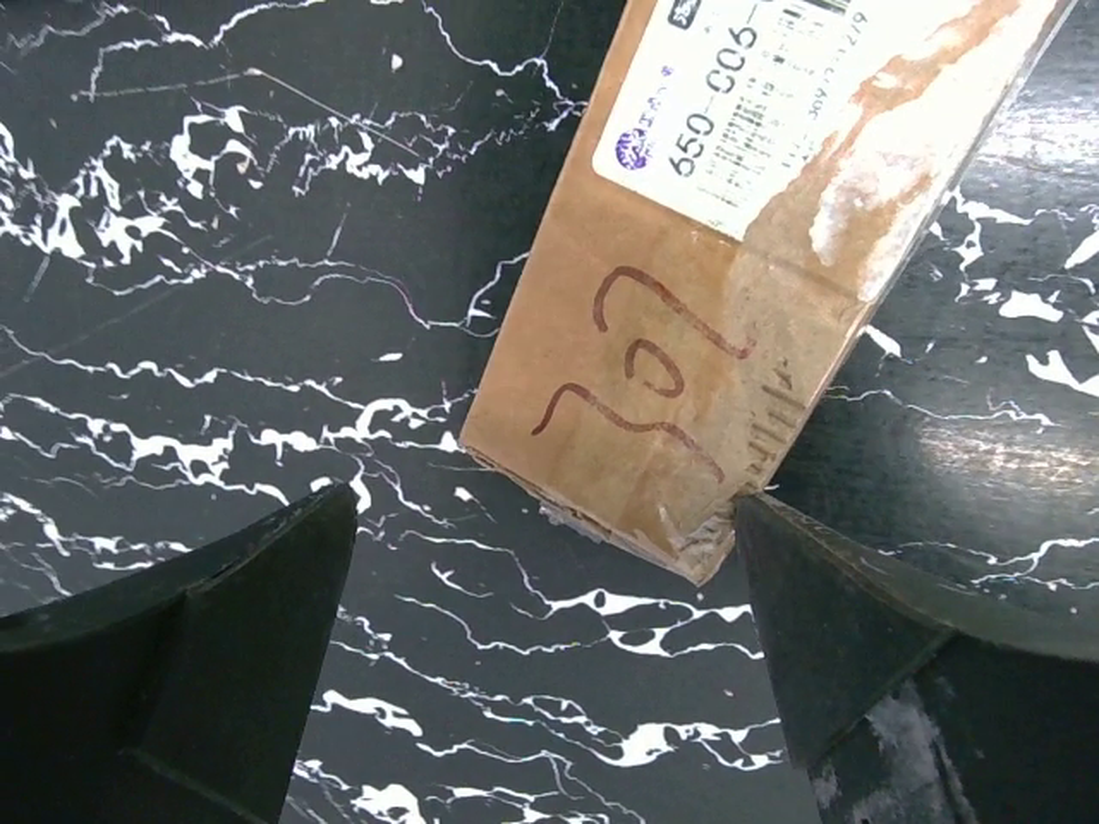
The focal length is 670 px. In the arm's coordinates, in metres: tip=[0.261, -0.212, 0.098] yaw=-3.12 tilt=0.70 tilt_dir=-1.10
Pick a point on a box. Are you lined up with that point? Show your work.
Box: pixel (768, 150)
Going straight down, the gripper lands at: (566, 482)
Offset right in the picture ≈ 0.041 m
Offset up in the picture ≈ 0.075 m
Picture right, in the arm's axes = (cos(yaw), sin(yaw)) = (cos(-3.12), sin(-3.12)) = (-1.000, -0.022)
Picture up, in the arm's axes = (-sin(yaw), cos(yaw)) = (0.022, -1.000)
Move = offset right * picture right + offset up * picture up = 0.041 * (-1.000, -0.022) + 0.075 * (0.022, -1.000) = (-0.039, -0.076) m
New position = tip + move = (0.261, -0.212) + (-0.039, -0.076) = (0.222, -0.288) m
Distance to move = sqrt((-0.039)^2 + (-0.076)^2) = 0.085 m
Lined up (within 0.02 m)? 0.085 >= 0.02, so no
